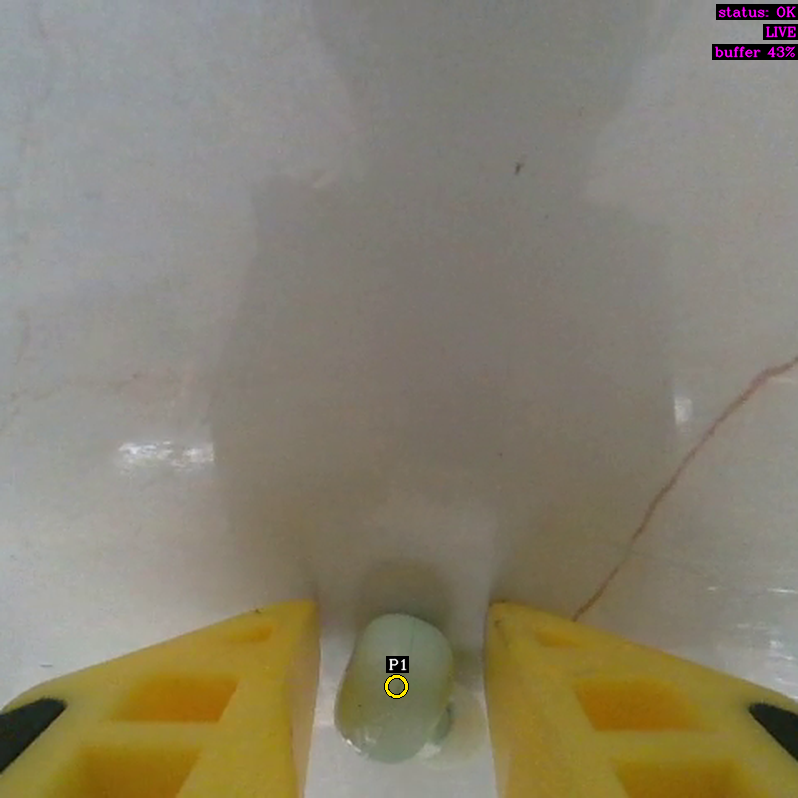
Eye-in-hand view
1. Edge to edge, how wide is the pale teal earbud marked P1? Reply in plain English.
The width of the pale teal earbud marked P1 is 0.015 m.
